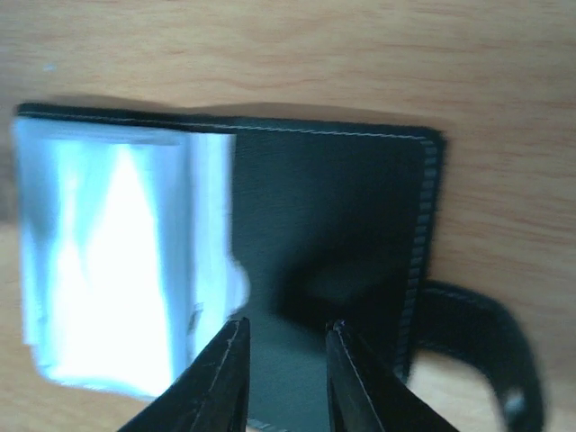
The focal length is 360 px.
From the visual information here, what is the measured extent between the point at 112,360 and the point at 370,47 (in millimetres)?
134

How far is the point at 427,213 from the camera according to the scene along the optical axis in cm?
9.5

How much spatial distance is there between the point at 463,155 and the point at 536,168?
0.017 m

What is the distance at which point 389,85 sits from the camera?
9.3 centimetres

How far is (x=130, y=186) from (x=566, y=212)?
0.394 ft

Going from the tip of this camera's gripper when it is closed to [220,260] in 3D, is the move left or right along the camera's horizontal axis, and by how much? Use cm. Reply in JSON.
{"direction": "left", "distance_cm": 2.2}

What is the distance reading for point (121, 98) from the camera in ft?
0.402

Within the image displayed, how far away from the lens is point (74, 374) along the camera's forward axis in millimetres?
133

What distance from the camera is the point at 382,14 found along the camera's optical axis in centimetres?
9.0

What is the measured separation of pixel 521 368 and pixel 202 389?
87 mm

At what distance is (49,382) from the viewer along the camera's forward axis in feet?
0.556

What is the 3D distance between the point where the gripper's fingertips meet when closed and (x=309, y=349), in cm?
2.0

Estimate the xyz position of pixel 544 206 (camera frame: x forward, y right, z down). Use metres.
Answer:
(0.087, 0.064, -0.002)

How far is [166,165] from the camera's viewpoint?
10.7 cm

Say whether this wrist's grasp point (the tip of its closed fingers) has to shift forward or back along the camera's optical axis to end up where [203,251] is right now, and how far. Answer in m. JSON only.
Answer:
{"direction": "forward", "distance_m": 0.021}

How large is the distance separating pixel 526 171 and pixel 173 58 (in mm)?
107

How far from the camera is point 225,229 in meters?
0.113

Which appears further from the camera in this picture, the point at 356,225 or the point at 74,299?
the point at 74,299

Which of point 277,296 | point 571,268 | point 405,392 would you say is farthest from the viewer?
point 277,296

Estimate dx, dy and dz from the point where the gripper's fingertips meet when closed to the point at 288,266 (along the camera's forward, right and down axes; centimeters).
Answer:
(1.3, 0.0, -1.8)

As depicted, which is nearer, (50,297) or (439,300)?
(439,300)

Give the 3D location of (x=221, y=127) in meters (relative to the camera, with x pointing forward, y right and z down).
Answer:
(0.109, -0.020, -0.027)

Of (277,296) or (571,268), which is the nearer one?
(571,268)

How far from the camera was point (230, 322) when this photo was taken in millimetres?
89

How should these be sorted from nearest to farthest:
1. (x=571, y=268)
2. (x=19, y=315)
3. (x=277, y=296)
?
(x=571, y=268), (x=277, y=296), (x=19, y=315)

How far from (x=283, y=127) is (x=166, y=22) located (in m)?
0.052

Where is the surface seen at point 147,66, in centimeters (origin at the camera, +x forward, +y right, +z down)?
(11.7, -4.6, -4.9)
